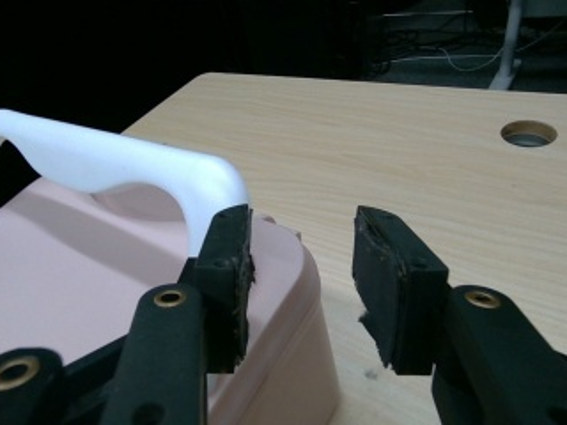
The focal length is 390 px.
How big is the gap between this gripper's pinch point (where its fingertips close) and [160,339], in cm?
6.1

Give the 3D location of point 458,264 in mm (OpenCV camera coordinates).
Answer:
(139, 42, 313)

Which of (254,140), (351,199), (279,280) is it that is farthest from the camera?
(254,140)

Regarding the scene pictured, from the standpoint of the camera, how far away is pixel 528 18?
5.288ft

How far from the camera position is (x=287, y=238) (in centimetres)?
17.1

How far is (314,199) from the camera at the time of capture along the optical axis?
1.323 feet

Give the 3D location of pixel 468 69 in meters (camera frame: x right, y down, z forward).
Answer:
(0.824, -0.637, 1.741)

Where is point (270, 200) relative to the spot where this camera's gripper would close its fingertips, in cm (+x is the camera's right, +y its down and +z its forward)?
(-1.9, -1.9, 30.3)

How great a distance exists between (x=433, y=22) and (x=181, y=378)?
2.466m

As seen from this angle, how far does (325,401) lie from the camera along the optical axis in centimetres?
23.0

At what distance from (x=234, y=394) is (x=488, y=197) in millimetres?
309

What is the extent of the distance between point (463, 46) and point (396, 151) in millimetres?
1806

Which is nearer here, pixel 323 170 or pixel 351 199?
pixel 351 199

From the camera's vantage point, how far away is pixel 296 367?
17.4 centimetres

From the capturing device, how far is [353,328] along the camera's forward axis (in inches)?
11.53

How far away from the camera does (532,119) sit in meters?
0.422

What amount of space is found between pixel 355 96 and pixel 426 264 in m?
0.496

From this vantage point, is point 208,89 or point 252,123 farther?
point 208,89

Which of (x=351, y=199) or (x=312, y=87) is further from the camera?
(x=312, y=87)

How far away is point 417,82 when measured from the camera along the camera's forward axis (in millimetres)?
1761

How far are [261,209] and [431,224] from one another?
0.167 m

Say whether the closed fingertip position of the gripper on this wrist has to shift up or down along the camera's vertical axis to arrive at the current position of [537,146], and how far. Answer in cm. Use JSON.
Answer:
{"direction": "up", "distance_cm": 7.7}

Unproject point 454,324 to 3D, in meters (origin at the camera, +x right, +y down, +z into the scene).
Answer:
(0.030, 0.020, 0.069)

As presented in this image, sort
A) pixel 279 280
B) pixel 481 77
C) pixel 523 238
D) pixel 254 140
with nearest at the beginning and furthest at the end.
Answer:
pixel 279 280, pixel 523 238, pixel 254 140, pixel 481 77

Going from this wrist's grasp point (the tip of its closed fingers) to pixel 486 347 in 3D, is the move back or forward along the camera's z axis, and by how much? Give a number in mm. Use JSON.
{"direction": "back", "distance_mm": 54}

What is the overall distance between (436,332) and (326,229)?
0.962 feet

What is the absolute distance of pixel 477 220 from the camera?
340 millimetres
